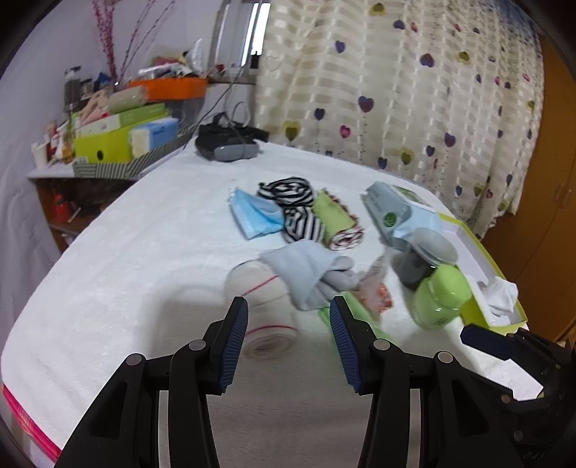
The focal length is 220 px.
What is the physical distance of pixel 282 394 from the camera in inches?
5.33

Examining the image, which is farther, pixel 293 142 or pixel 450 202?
pixel 450 202

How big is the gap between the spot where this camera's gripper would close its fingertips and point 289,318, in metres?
0.027

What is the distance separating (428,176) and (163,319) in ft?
3.367

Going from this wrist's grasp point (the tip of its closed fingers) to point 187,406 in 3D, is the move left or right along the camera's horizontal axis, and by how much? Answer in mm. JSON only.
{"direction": "left", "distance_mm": 28}

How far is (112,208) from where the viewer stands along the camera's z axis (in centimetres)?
26.1

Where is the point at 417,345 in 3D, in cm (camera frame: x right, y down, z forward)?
(13.2, 10.3, 18.1)

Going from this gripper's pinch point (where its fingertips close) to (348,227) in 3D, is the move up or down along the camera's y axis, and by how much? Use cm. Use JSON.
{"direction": "up", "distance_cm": 5.6}

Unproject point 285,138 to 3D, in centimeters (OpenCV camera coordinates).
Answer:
(-0.7, -36.2, 69.6)

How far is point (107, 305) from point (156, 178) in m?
0.277

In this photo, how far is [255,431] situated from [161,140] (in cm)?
57.3

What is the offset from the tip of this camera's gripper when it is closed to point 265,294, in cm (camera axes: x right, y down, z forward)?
(-1.6, 0.1, 2.4)

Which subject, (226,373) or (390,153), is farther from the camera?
(390,153)

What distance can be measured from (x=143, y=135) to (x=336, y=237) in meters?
0.467

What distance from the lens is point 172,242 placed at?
9.27 inches

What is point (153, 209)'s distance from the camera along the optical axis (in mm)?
275

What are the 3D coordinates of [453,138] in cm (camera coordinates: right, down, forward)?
(72.4, -46.7, 68.7)

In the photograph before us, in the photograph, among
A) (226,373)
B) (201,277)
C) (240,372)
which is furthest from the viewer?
(201,277)

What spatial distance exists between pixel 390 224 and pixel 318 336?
0.212 metres

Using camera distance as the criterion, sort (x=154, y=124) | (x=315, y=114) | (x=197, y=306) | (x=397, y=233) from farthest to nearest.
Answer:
1. (x=315, y=114)
2. (x=154, y=124)
3. (x=397, y=233)
4. (x=197, y=306)

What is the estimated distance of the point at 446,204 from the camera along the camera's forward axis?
0.863m

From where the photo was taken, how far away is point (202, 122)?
73.3 cm

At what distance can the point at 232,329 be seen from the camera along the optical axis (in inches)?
3.51

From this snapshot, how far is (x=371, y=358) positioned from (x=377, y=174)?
62.2 cm

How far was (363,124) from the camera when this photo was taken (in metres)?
0.715

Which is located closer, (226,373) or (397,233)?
(226,373)

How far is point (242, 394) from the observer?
13.0cm
